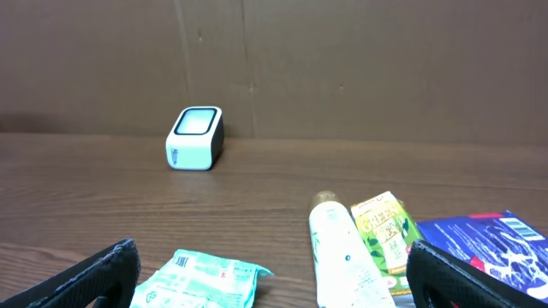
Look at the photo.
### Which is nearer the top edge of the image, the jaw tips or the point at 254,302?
The jaw tips.

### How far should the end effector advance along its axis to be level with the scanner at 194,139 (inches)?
Roughly 15.9 in.

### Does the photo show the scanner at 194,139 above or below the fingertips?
Above.

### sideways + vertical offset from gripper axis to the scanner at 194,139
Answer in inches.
5.7 in left, then 4.7 in down.

